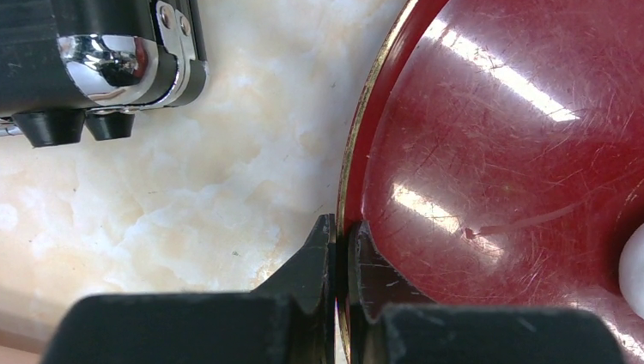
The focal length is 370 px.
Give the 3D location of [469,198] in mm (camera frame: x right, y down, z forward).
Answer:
(60, 7, 148)

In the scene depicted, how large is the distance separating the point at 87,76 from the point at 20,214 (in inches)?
4.41

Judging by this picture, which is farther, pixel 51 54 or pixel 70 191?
pixel 70 191

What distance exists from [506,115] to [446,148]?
2.7 centimetres

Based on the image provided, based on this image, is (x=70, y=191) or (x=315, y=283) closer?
(x=315, y=283)

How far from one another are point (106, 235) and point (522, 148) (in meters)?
0.18

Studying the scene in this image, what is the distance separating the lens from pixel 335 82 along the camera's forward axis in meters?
0.15

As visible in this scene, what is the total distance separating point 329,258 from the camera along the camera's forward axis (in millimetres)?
102

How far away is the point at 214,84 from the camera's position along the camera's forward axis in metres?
0.15

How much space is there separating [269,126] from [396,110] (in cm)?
5.1

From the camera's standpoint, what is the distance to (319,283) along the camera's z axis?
83 mm

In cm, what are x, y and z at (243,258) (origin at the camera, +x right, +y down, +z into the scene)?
(-3.4, 3.3, 16.3)

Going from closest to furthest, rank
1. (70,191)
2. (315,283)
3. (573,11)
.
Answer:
(315,283)
(573,11)
(70,191)

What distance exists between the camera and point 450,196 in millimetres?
148

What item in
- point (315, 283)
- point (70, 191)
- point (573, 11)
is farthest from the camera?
point (70, 191)

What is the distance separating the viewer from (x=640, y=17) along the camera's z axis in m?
0.13

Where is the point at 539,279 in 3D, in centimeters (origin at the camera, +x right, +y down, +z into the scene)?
(9.3, 4.2, 15.3)

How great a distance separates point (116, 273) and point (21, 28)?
113 millimetres

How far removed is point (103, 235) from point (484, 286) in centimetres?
16.6

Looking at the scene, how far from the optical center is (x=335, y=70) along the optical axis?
5.71 inches

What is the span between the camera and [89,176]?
0.524 feet

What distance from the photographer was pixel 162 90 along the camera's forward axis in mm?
108

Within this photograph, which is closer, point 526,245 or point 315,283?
point 315,283
